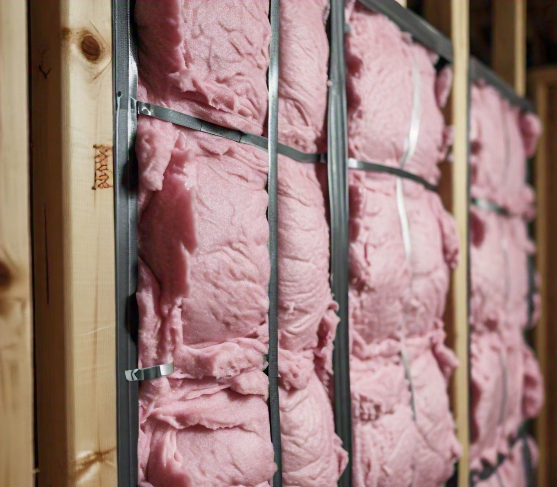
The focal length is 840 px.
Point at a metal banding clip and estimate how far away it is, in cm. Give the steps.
Location: (149, 372)
Edges: (125, 377), (173, 368)
Apparent span = √((173 − 125)² + (377 − 368)²) = 49 px
Real span ≈ 6.9 cm
Depth = focal length × real span / apparent span = 840 × 6.9 / 49 = 118.3 cm
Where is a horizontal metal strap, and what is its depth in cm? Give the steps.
Location: (222, 131)
Edges: (131, 102), (323, 161)
Apparent span = √((323 − 131)² + (161 − 102)²) = 201 px
Real span ≈ 30.6 cm
Depth = focal length × real span / apparent span = 840 × 30.6 / 201 = 127.9 cm
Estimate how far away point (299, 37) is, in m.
1.431
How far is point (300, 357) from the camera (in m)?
1.432
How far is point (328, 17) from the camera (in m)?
1.520
